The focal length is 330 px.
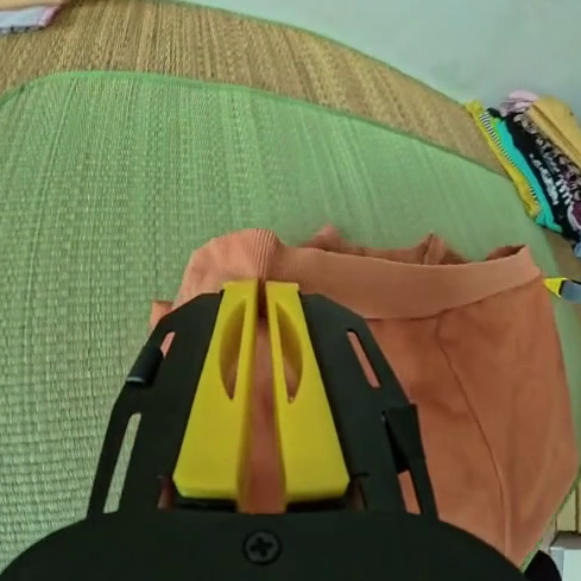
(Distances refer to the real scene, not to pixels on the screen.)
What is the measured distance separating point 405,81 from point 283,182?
535 mm

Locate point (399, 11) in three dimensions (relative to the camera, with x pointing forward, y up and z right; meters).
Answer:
(0.572, 0.615, 0.254)

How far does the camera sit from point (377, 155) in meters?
0.470

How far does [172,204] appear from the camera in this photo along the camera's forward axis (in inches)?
11.64

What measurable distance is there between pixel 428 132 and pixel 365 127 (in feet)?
0.643

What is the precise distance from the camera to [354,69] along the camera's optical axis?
562mm

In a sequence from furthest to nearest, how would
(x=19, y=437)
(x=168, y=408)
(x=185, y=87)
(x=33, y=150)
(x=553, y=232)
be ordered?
(x=553, y=232) > (x=185, y=87) > (x=33, y=150) > (x=19, y=437) > (x=168, y=408)

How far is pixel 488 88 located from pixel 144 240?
1047mm

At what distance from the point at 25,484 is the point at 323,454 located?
0.773 ft

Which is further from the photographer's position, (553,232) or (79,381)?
(553,232)

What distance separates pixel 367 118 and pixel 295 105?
14.2 centimetres

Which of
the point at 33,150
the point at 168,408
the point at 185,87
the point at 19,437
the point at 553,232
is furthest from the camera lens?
the point at 553,232

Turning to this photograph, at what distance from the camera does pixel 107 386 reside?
0.711ft

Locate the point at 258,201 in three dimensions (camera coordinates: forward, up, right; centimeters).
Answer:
(34.1, 9.3, -3.2)

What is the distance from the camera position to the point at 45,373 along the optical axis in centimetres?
19.8

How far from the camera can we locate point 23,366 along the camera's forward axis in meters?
0.192

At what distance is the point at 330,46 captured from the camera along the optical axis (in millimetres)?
563

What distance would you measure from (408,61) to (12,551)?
1.070 metres

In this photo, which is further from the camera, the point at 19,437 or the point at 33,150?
the point at 33,150

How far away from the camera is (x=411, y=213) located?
0.454 m

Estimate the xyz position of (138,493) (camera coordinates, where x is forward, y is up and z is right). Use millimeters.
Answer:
(56, -42, -30)

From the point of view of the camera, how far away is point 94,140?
28.1cm

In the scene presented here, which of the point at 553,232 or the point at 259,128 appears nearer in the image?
the point at 259,128
